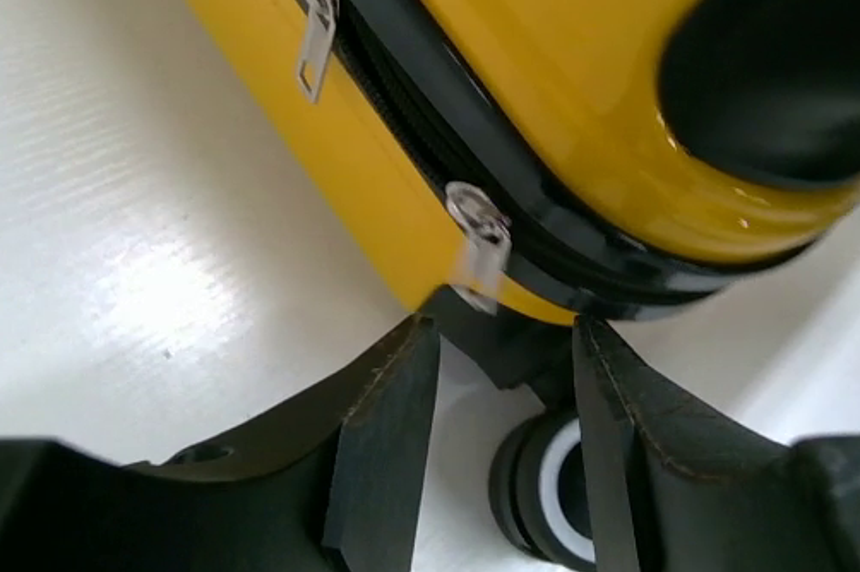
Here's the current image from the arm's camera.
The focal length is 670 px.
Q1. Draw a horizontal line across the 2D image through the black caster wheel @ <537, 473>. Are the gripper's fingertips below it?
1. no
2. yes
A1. 1

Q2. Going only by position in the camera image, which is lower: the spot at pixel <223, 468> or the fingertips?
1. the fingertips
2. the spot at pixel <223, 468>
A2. 2

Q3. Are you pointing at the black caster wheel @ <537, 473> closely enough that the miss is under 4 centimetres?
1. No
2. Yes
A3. 1

